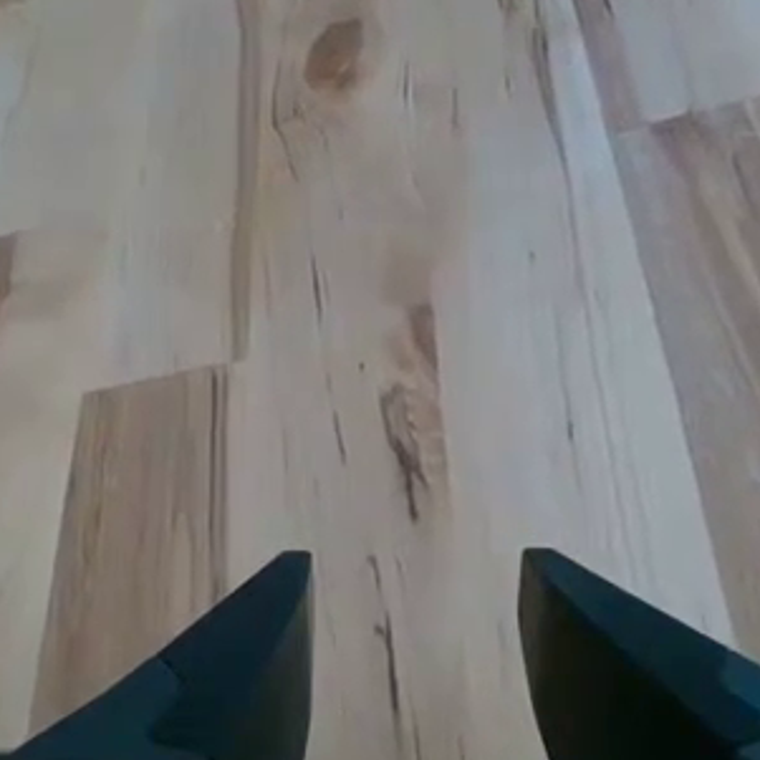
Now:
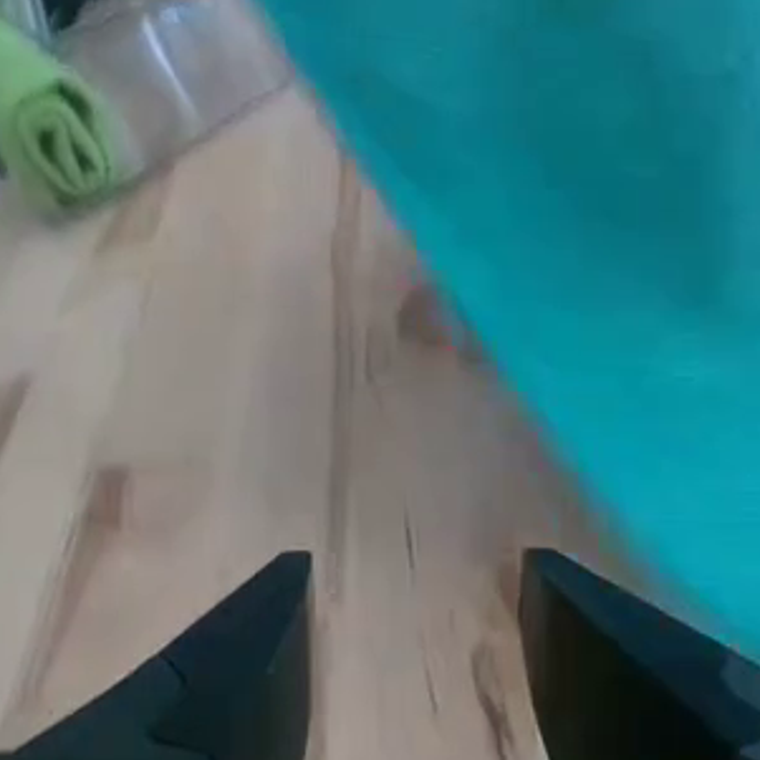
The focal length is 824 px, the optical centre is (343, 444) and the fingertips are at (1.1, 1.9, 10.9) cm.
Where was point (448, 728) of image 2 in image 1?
[356, 473]
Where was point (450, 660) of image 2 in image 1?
[359, 404]
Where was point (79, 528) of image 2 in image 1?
out of view
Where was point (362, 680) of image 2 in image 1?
[266, 431]
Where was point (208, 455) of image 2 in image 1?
[102, 216]
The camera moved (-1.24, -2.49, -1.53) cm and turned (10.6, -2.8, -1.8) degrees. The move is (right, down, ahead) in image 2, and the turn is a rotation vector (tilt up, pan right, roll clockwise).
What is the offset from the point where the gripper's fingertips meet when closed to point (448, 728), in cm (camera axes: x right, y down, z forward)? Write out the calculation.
Match in image 1: (356, 473)
Lens distortion: small
Corrected for the turn = (356, 473) rotated by (-10.6, 2.8, 1.8) degrees = (394, 630)
Disparity in y = 630 - 728 = -98 px
Pixels from centre = 630 - 444 = 186 px
Depth = (focal length · move down - pixels from centre · move ahead) / disparity = (824 · (-2.49) - 186 · (-1.53)) / (-98) = (-2051.76 - (-284.58)) / (-98) = -1767.18 / (-98) = 18.0 cm
Right of the camera = (x - centre x) · depth / focal length = (448 - 343) · 18.0 / 824 = 2.3 cm
Down from the camera = (y - centre y) · depth / focal length = (728 - 444) · 18.0 / 824 = 6.2 cm
From the fingertips = (right, down, depth) - fingertips = (2.3, 6.2, 18.0) - (1.1, 1.9, 10.9) = (1.2, 4.3, 7.1) cm
Between the fingers? no
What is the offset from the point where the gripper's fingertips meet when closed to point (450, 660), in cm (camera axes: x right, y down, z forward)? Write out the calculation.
Match in image 1: (359, 404)
Lens distortion: small
Corrected for the turn = (359, 404) rotated by (-10.6, 2.8, 1.8) degrees = (399, 558)
Disparity in y = 558 - 660 = -102 px
Pixels from centre = 558 - 444 = 114 px
Depth = (focal length · move down - pixels from centre · move ahead) / disparity = (824 · (-2.49) - 114 · (-1.53)) / (-102) = (-2051.76 - (-174.42)) / (-102) = -1877.34 / (-102) = 18.4 cm
Right of the camera = (x - centre x) · depth / focal length = (450 - 343) · 18.4 / 824 = 2.4 cm
Down from the camera = (y - centre y) · depth / focal length = (660 - 444) · 18.4 / 824 = 4.8 cm
From the fingertips = (right, down, depth) - fingertips = (2.4, 4.8, 18.4) - (1.1, 1.9, 10.9) = (1.3, 2.9, 7.5) cm
Between the fingers? no
